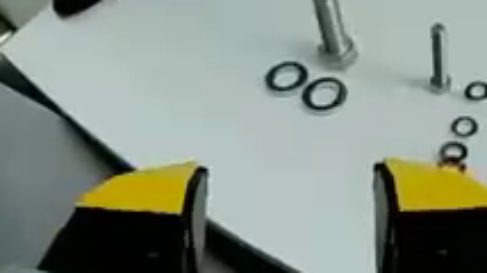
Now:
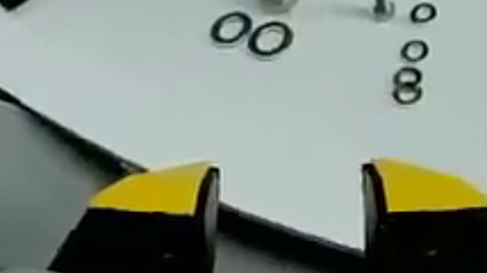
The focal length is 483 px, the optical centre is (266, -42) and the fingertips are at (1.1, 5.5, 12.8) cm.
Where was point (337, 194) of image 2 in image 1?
[368, 256]
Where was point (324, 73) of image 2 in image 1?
[372, 137]
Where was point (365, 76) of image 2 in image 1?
[413, 145]
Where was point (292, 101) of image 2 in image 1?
[338, 159]
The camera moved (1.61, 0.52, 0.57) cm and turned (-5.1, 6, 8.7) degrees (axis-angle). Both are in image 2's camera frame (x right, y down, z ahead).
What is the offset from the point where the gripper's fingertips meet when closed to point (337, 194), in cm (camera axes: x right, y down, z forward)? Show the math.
Match in image 1: (368, 256)
Lens distortion: too large to triangulate
Depth by eye ≈ 25.4 cm
Right of the camera ≈ 4.2 cm
Down from the camera ≈ 13.7 cm
From the fingertips = (right, down, depth) − fingertips = (4.2, 13.7, 25.4) − (1.1, 5.5, 12.8) = (3.1, 8.2, 12.6) cm
Between the fingers? no
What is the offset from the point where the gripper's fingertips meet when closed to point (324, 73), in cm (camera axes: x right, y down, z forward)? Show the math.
Match in image 1: (372, 137)
Lens distortion: too large to triangulate
Depth by eye ≈ 32.4 cm
Right of the camera ≈ 4.0 cm
Down from the camera ≈ 8.0 cm
From the fingertips = (right, down, depth) − fingertips = (4.0, 8.0, 32.4) − (1.1, 5.5, 12.8) = (2.9, 2.5, 19.6) cm
Between the fingers? no
